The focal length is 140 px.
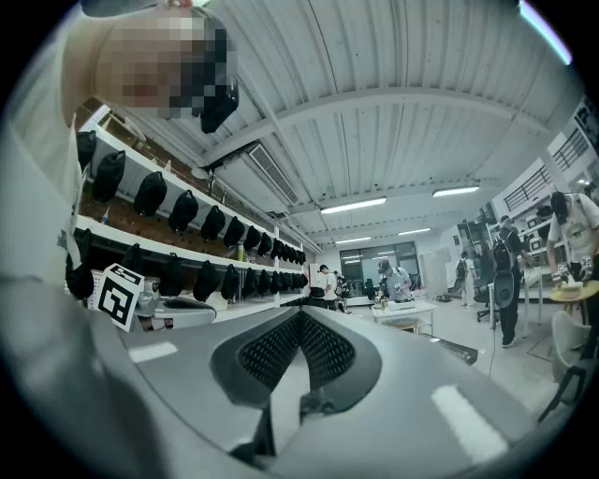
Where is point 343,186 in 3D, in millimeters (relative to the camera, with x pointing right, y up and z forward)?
(756, 942, 2467)

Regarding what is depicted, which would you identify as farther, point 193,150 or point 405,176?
point 405,176

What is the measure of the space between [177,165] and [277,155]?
4.104 feet

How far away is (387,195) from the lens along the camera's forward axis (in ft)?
7.874

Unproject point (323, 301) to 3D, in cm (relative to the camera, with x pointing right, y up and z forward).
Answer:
(30.7, -91.5, 191.2)

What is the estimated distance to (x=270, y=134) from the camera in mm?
1458

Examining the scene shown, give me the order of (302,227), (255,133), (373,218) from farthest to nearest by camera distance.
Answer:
(302,227) → (373,218) → (255,133)

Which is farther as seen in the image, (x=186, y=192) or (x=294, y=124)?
(x=294, y=124)

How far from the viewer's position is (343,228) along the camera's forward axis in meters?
4.403

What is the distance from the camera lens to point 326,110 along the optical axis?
39.82 inches

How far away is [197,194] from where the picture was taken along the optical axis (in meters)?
0.815

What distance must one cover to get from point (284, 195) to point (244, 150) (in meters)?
0.915

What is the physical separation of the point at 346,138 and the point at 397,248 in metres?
4.878

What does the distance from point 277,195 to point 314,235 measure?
2636 millimetres

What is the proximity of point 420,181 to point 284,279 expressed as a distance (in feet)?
9.652

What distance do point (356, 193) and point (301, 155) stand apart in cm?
139.2

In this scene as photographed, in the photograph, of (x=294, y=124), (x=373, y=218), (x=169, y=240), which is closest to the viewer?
(x=169, y=240)

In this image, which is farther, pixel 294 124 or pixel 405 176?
pixel 405 176

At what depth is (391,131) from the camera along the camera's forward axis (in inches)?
51.93

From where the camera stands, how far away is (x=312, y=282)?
4.927 meters

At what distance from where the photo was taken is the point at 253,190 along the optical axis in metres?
1.953

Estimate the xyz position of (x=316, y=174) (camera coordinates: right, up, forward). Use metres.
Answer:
(0.242, 1.027, 2.175)

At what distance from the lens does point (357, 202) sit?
2282 mm
